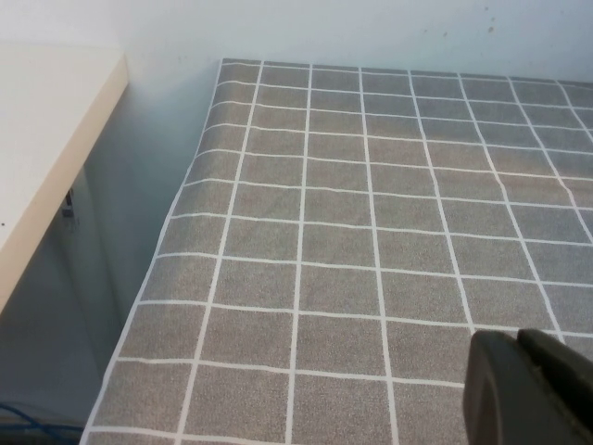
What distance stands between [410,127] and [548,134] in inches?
4.91

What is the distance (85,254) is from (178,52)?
0.854ft

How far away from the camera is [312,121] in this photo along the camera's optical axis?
0.506 m

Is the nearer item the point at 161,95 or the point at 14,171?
the point at 14,171

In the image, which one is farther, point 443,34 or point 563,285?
point 443,34

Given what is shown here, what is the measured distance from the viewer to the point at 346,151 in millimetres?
472

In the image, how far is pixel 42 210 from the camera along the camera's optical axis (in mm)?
404

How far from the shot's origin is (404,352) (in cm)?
31.7

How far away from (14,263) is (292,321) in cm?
18.7

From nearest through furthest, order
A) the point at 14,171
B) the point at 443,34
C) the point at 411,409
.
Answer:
the point at 411,409, the point at 14,171, the point at 443,34

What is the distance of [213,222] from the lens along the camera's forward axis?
39.2 cm

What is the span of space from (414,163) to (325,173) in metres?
0.078

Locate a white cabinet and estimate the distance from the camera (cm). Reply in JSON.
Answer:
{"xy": [47, 138], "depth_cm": 44.9}

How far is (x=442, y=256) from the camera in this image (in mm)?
380

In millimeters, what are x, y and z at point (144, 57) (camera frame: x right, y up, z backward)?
(-153, 177, -581)

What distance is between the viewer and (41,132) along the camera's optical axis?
45.6cm

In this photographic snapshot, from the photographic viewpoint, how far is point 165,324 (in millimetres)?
320

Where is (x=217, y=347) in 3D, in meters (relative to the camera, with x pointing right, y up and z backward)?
(-0.042, -0.065, -0.311)
